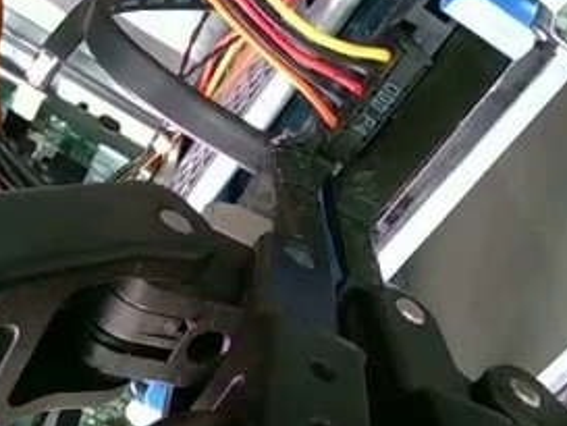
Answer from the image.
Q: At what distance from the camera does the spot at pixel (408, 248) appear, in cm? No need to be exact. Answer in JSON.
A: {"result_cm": 17}
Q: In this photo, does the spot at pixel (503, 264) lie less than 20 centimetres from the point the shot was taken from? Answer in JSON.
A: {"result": false}
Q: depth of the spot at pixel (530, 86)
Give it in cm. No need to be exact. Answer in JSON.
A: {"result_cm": 16}
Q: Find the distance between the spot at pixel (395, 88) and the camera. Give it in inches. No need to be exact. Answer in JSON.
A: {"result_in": 6}
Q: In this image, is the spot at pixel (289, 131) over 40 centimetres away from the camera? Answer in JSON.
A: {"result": false}
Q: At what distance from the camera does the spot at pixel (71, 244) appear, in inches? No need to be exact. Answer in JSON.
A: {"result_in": 4}
